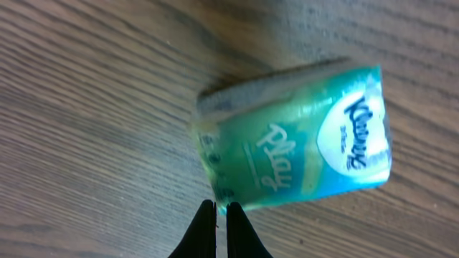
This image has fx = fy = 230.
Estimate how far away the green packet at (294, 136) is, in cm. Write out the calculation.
True span ≈ 7.0 cm
Edge pixels: (201, 156), (387, 118)
Apparent span = √((387 - 201)² + (156 - 118)²) = 190 px
Distance from the camera = focal length × true span / apparent span = 230 × 7.0 / 190 = 8.5 cm
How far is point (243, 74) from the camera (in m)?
0.11
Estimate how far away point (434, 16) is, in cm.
9.3
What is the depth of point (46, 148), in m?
0.13
